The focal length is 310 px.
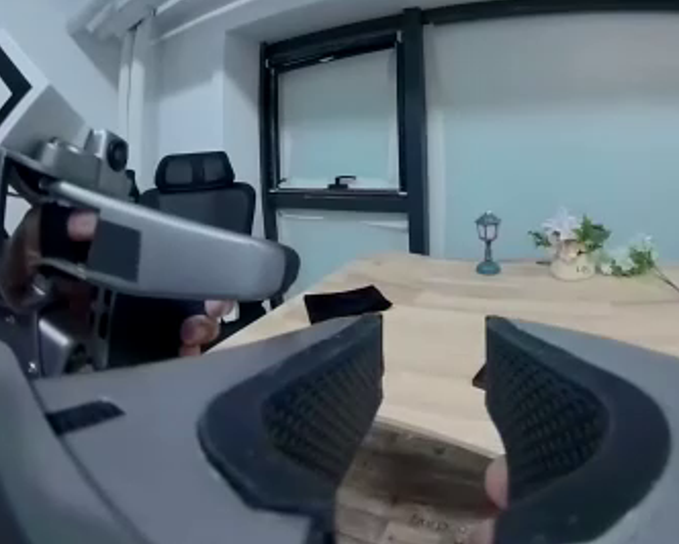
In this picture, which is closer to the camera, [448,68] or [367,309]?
[367,309]

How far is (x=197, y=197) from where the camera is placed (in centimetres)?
140.0

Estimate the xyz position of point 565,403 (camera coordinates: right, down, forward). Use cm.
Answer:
(5.7, 4.0, 7.1)

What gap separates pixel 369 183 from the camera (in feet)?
4.94

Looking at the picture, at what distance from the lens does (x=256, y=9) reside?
1.15m

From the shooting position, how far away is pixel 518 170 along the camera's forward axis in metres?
1.11

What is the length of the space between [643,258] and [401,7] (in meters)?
1.36

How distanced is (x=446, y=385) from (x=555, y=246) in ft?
1.68

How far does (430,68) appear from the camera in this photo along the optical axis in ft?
3.74

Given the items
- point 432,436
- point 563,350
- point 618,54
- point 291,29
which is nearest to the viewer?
point 563,350

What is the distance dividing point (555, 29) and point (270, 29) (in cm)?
140.1

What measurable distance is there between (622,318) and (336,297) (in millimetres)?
686

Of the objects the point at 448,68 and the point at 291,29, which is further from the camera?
the point at 291,29

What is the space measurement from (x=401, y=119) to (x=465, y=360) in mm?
1071

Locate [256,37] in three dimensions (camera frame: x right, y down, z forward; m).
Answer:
(-0.533, -1.208, 1.388)

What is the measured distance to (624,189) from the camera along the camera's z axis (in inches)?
34.99

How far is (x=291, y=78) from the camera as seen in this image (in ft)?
5.04

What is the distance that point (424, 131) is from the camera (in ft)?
3.99

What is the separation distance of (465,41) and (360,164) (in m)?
0.79

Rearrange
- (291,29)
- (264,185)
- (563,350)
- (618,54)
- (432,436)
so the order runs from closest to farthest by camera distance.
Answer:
(563,350) < (432,436) < (618,54) < (291,29) < (264,185)

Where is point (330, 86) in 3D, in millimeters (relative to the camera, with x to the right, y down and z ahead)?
(-90, -936, 1422)

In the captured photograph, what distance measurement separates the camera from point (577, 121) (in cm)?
89.4

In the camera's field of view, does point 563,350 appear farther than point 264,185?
No
